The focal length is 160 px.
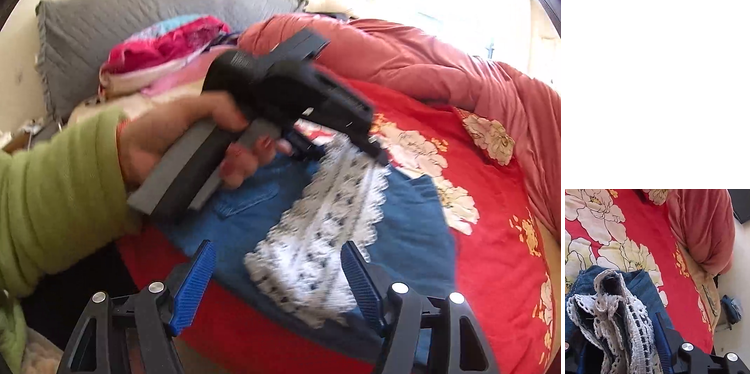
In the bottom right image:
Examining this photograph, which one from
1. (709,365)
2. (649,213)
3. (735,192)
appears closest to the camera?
(709,365)

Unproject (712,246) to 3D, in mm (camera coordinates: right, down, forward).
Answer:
(235, -141, 609)

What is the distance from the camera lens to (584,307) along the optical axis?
0.269 ft

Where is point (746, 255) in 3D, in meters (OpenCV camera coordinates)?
(1.194, -0.327, 1.798)

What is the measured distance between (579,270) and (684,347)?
12.1cm

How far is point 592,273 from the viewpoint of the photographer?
5.04 inches

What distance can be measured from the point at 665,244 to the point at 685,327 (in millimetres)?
216

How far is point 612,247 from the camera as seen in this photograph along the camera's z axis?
0.210 metres

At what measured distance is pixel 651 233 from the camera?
36.9cm

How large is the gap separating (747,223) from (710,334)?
1947 millimetres

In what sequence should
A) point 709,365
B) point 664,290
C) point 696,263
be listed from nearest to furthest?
point 709,365 → point 664,290 → point 696,263

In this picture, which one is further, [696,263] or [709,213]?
[696,263]

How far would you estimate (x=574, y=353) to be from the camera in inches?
2.64

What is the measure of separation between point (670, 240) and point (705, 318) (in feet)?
0.853

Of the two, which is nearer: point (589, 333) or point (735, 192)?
point (589, 333)

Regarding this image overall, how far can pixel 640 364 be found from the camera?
81 millimetres

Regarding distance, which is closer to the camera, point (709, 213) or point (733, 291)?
point (709, 213)

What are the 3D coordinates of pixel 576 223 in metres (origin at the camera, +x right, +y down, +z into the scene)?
(-0.097, -0.073, 0.165)

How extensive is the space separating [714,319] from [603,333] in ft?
1.963

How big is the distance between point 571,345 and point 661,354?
5.2 centimetres

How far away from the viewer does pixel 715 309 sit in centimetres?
71.8

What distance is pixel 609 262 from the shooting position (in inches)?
7.42

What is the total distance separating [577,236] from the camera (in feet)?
0.515
